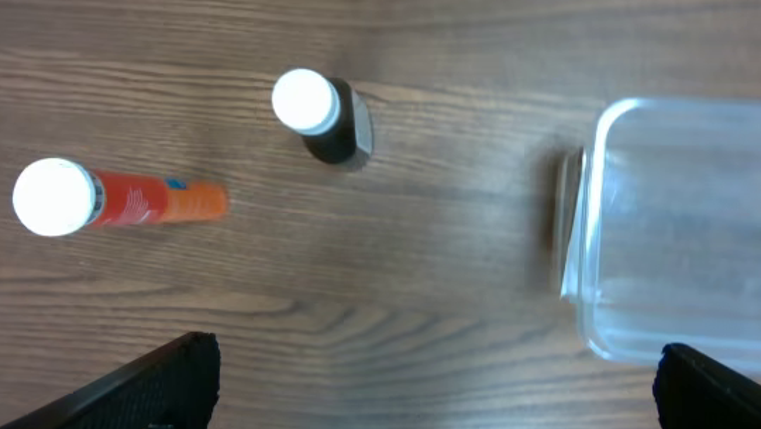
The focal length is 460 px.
Is it a move to the right to line the TCP up with the container at (69, 196)? Yes or no? Answer: no
So is the bottle at (319, 109) left of the fingers, or right of them? Answer: left
distance from camera to the container at (69, 196) (cm)? Answer: 19.4 cm
What's the along-axis gap between the gripper tips and the bottle at (319, 109) (cm)? Answer: 14.7 cm
